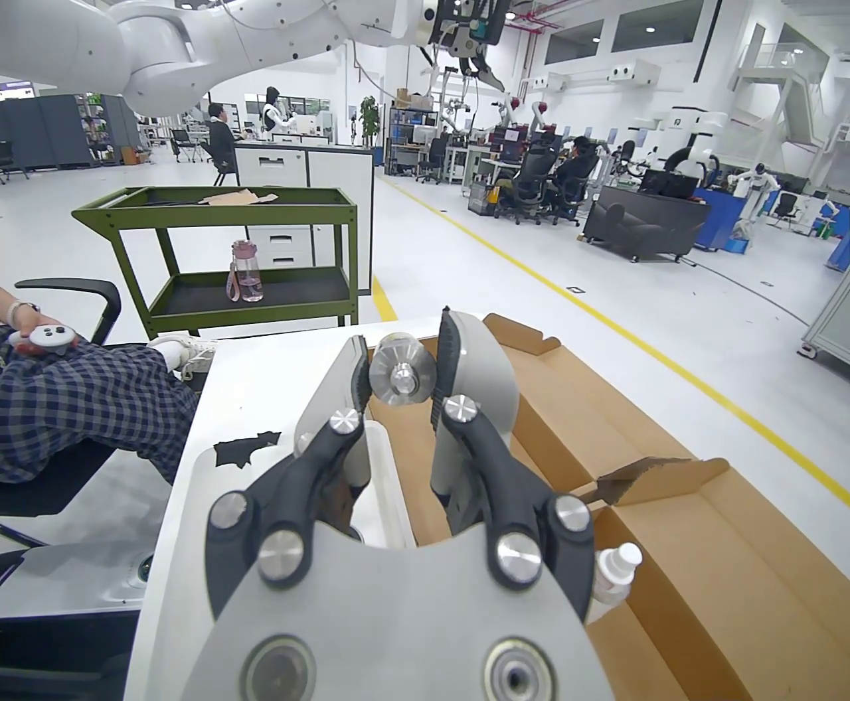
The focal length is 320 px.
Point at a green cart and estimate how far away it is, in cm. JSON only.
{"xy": [190, 303], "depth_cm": 107.2}
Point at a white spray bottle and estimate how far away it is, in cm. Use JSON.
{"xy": [615, 563], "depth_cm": 22.1}
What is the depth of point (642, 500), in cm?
34.1
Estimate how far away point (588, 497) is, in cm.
33.6
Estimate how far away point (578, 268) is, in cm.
296.7
